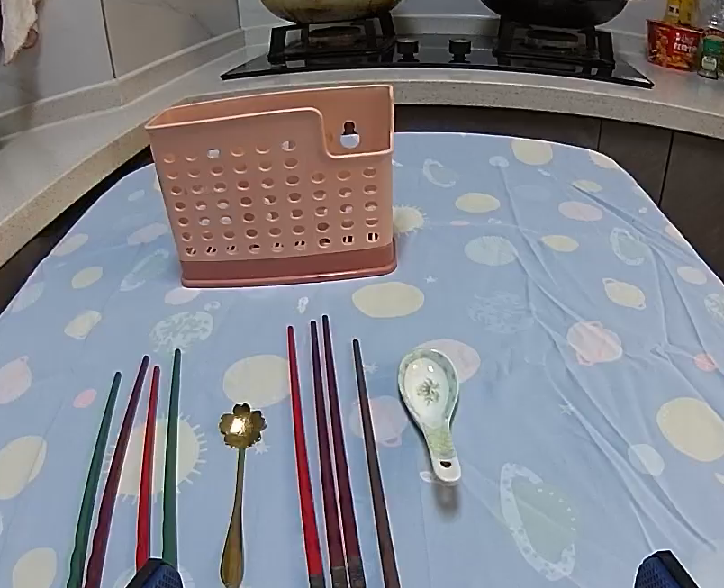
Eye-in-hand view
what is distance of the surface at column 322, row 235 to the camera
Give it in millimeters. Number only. 441
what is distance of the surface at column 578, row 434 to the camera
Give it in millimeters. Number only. 303
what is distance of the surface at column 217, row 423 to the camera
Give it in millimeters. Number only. 333
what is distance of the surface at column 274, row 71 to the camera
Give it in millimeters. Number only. 957
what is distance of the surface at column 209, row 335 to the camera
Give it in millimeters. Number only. 408
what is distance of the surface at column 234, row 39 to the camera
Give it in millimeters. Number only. 1318
